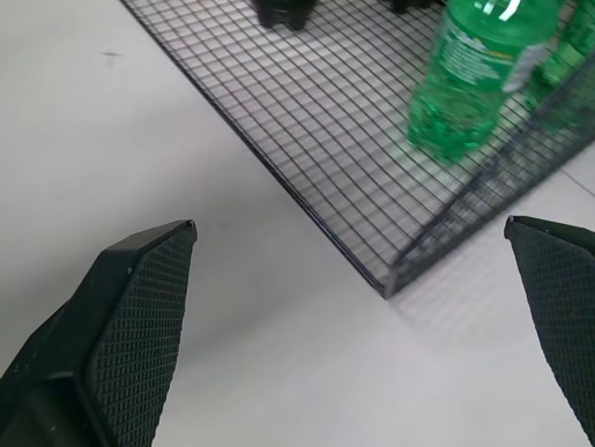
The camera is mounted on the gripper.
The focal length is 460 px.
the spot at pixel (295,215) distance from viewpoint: 29.3cm
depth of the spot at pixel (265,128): 32.9cm
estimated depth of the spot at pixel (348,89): 36.2cm
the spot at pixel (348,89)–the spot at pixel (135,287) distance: 32.0cm
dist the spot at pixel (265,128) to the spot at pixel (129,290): 27.1cm
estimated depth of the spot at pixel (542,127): 17.8cm
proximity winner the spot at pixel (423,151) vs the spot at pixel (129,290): the spot at pixel (129,290)
